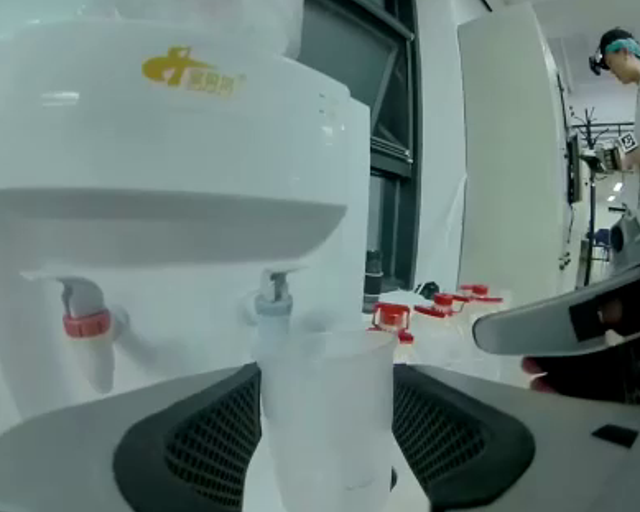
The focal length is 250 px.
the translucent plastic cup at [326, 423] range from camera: 0.083m.
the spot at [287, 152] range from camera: 0.160m.
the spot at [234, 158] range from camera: 0.143m.
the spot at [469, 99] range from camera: 0.947m.
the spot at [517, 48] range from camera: 0.704m.
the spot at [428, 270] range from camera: 1.218m.
